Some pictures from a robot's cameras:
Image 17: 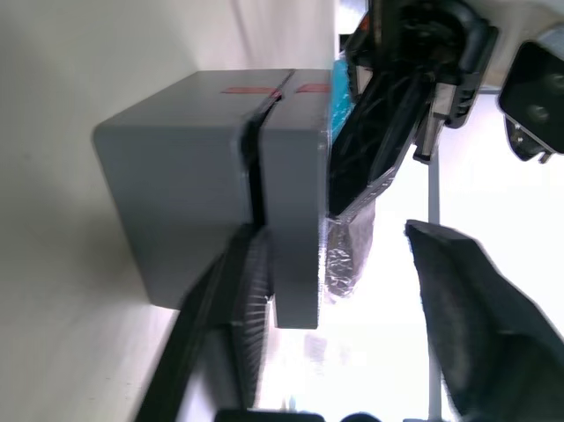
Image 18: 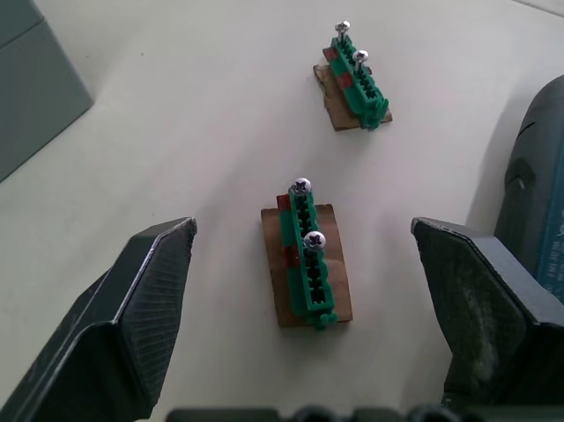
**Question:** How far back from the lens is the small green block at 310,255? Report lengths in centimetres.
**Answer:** 11 cm.

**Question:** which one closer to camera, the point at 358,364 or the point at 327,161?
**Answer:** The point at 358,364.

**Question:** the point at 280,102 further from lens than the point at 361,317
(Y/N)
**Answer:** Y.

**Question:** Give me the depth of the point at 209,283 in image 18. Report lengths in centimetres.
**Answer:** 12 cm.

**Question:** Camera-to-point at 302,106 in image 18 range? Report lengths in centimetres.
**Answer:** 16 cm.

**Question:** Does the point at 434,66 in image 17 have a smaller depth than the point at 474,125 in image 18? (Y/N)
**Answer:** Y.

